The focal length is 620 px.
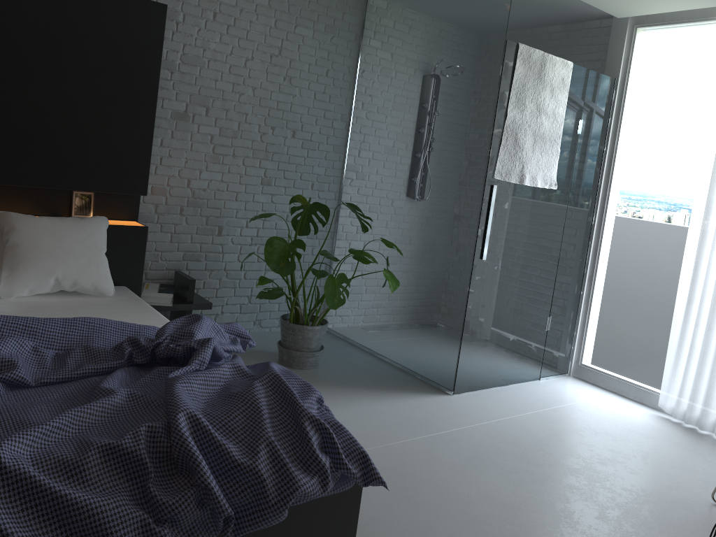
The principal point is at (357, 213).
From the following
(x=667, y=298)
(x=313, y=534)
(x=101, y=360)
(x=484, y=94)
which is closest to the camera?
(x=313, y=534)

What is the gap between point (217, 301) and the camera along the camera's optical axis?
13.8 ft

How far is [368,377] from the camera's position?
3796 millimetres

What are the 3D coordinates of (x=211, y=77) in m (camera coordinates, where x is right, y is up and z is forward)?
(-0.94, 0.87, 3.96)

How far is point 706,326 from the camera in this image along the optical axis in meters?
3.61

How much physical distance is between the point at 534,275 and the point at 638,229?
0.80 metres

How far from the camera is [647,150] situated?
4118mm

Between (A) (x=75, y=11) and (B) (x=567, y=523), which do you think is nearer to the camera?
(B) (x=567, y=523)

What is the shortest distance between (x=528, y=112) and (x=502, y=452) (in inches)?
76.3

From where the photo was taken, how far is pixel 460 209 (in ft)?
12.2

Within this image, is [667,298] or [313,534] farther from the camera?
[667,298]

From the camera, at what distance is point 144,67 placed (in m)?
3.52

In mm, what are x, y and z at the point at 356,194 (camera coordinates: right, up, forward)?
(-13, 137, 4545)

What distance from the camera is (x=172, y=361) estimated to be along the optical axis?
2085mm

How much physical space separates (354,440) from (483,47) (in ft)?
8.57

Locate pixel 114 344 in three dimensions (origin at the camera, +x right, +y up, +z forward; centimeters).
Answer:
(-85, -46, 216)

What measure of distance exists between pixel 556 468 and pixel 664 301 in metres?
1.63

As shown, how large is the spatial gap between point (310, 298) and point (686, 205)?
265 cm

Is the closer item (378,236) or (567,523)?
(567,523)

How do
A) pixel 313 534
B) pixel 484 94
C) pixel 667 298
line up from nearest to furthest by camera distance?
pixel 313 534 < pixel 484 94 < pixel 667 298

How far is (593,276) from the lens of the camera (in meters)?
4.31

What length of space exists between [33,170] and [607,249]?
143 inches

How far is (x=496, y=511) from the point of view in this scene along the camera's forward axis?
95.9 inches
